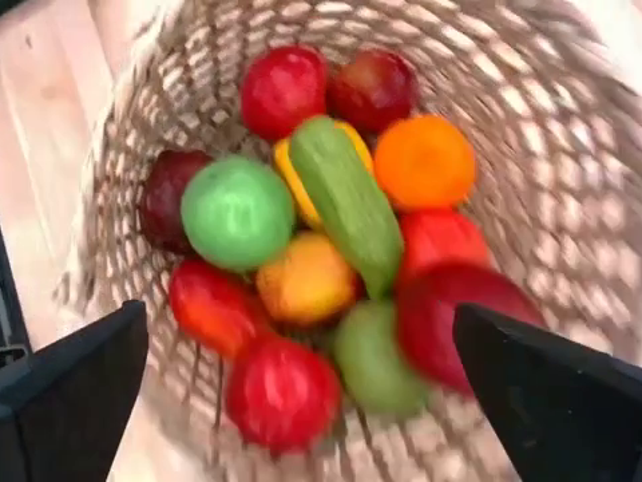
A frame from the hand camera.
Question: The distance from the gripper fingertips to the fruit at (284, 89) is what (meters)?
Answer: Close to 0.261 m.

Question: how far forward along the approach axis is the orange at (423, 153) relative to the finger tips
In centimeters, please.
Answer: The orange at (423, 153) is 21.7 cm ahead.

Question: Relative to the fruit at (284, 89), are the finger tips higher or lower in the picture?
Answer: The finger tips are lower in the picture.

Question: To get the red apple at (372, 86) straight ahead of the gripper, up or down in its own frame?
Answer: The gripper should go up.

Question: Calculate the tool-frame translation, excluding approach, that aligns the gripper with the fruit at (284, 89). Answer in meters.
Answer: You'd move 0.002 m to the right and 0.050 m up.

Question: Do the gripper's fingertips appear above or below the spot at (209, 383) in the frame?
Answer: In the frame, the gripper's fingertips are above the spot at (209, 383).

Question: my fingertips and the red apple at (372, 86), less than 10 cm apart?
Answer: no

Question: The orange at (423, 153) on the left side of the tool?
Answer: no

